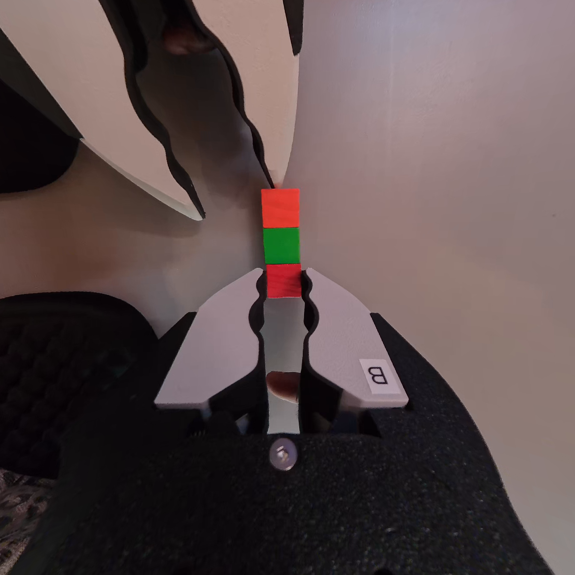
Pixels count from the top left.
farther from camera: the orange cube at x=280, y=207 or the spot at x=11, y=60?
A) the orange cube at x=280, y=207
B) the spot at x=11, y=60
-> A)
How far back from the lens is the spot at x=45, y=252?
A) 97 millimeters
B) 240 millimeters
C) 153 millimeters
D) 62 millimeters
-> C)
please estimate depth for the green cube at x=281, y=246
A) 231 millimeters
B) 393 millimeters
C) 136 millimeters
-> C)
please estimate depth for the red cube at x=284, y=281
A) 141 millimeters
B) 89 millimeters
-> A)
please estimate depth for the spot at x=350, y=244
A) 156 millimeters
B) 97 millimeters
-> A)
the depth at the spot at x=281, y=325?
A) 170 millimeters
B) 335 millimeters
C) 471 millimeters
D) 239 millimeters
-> A)
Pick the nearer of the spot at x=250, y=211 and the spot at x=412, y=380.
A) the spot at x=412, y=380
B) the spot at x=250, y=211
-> A)
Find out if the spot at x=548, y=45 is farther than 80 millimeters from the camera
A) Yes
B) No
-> A)
